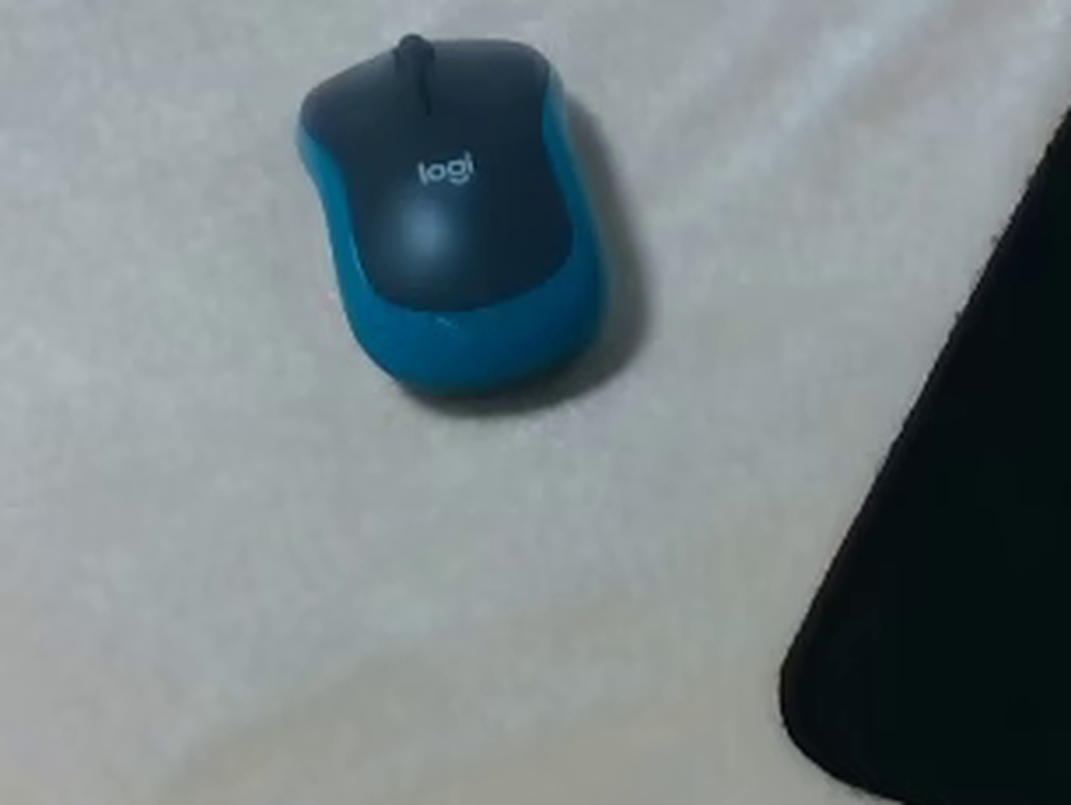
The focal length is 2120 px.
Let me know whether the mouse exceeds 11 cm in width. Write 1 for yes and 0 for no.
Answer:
0
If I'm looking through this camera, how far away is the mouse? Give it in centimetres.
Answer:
41.3 cm
